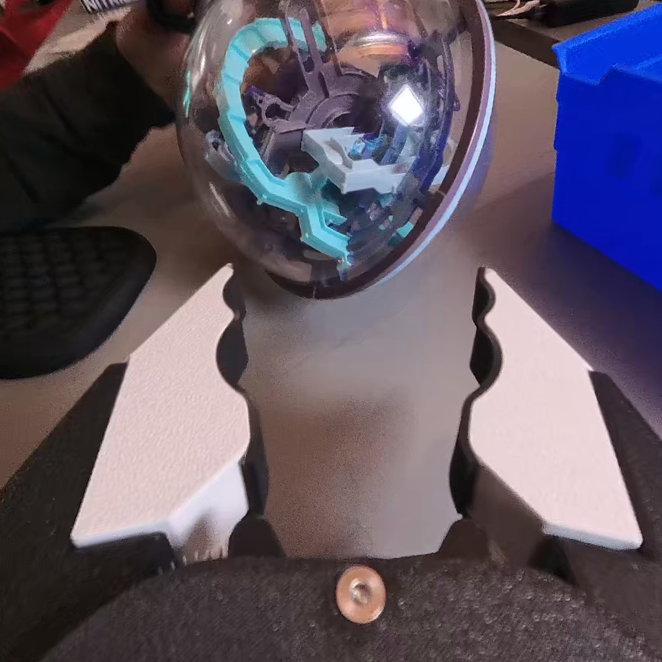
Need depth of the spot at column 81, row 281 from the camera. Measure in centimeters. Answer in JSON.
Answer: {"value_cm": 28.5}
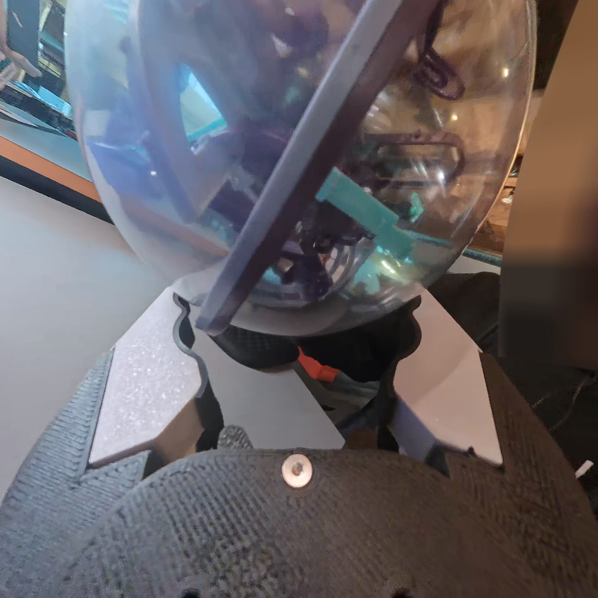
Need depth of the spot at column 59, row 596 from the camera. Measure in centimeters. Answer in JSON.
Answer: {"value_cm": 3.7}
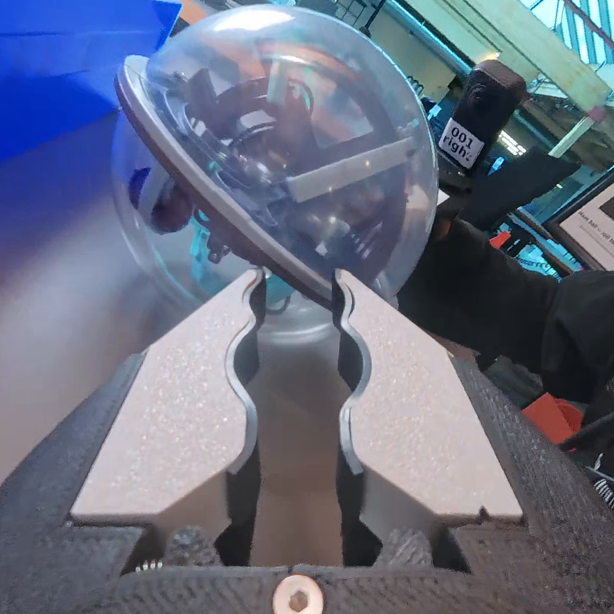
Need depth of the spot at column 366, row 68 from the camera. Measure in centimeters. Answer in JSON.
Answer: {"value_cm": 16.5}
